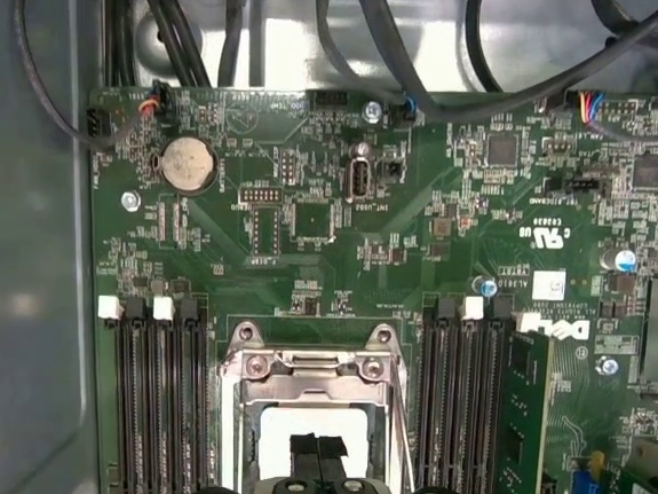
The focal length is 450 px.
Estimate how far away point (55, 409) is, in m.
0.163
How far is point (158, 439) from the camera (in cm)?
19.0
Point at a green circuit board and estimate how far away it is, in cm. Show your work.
Location: (518, 201)
Endpoints: (95, 290), (644, 324)
Apparent size = sqrt((644 - 95)**2 + (324 - 290)**2) = 550 px
Actual size ~ 22.8 cm
Distance from the camera = focal length * actual size / apparent size = 450 * 22.8 / 550 = 18.7 cm
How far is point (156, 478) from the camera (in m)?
0.192
